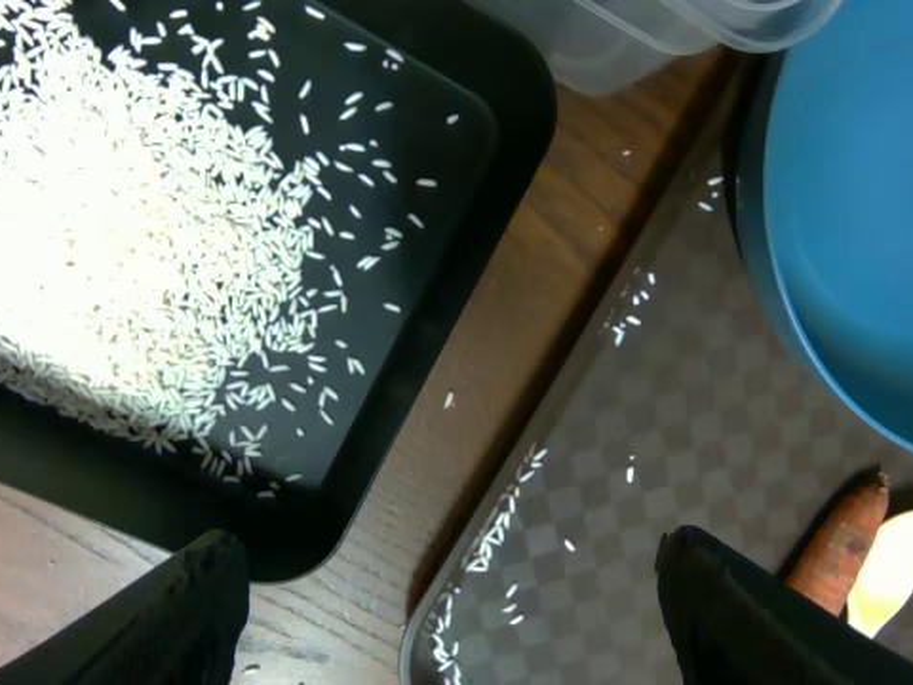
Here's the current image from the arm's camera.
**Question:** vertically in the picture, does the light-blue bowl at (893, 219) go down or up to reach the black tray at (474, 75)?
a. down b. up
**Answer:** b

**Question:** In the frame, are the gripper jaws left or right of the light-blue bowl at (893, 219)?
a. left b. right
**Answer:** a

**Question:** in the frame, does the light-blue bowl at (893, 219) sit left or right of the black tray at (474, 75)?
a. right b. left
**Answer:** a

